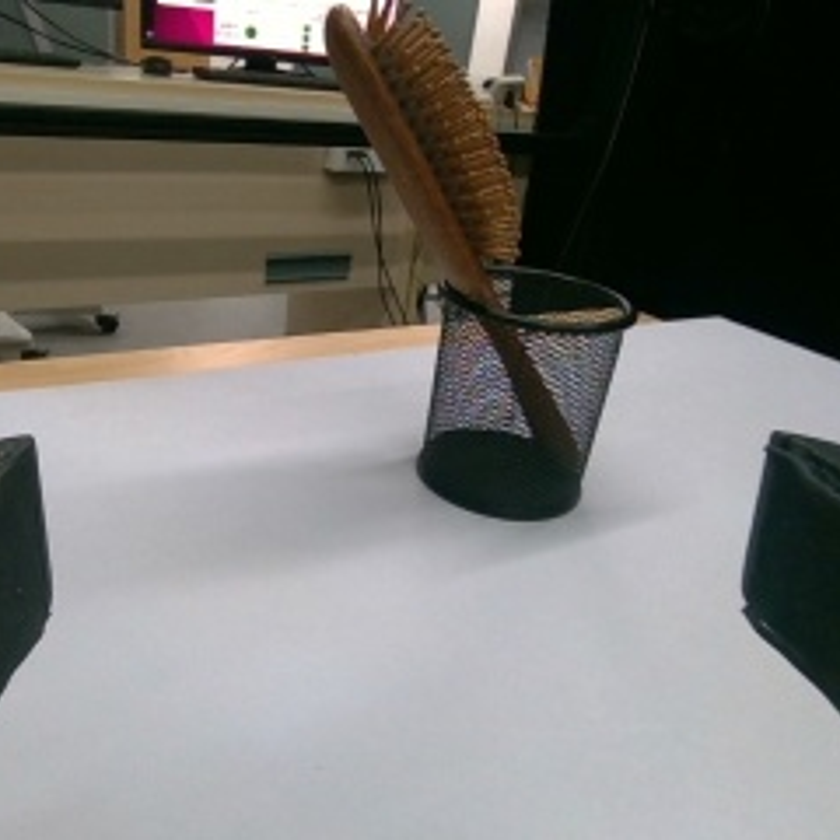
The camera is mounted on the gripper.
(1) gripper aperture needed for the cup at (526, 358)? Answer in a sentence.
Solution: It's about 74 millimetres across.
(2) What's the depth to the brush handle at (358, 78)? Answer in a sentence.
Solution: The brush handle at (358, 78) sits about 275 millimetres away.
